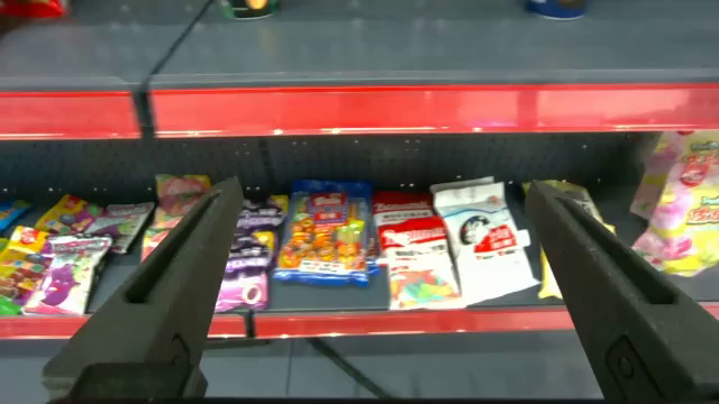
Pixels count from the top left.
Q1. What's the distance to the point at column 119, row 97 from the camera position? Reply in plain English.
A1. Along the camera's viewing axis, the point at column 119, row 97 is 0.309 metres out.

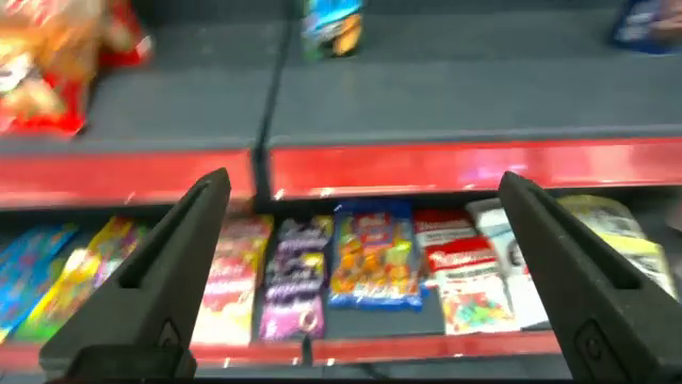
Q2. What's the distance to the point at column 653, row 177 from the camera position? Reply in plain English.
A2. Along the camera's viewing axis, the point at column 653, row 177 is 0.290 metres out.

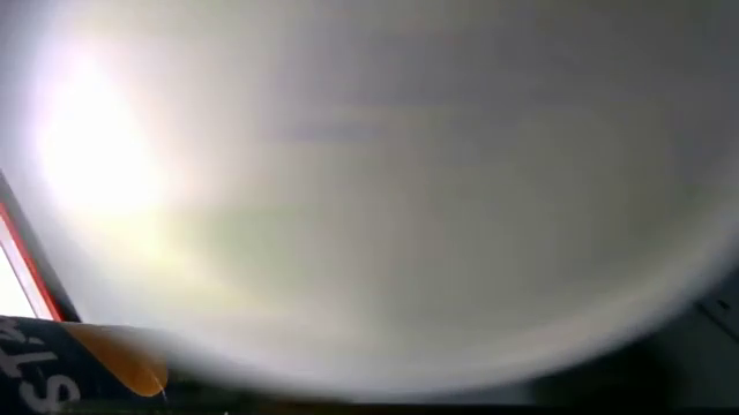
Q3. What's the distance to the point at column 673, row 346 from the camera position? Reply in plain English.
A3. Along the camera's viewing axis, the point at column 673, row 346 is 0.213 metres out.

